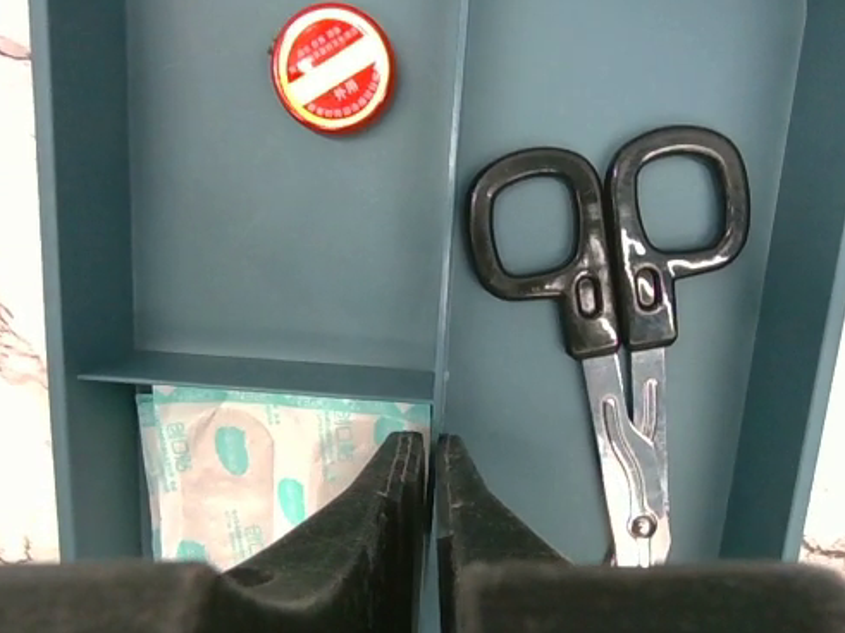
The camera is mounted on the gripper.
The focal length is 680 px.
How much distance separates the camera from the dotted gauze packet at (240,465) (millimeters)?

163 mm, roughly.

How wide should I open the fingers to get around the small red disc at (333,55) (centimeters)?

Probably around 2.5 cm.

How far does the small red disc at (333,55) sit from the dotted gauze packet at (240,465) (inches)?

Around 3.8 in, point to point.

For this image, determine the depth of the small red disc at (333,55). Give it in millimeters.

Depth: 140 mm.

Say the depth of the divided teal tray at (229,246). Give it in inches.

It's 6.2 in away.

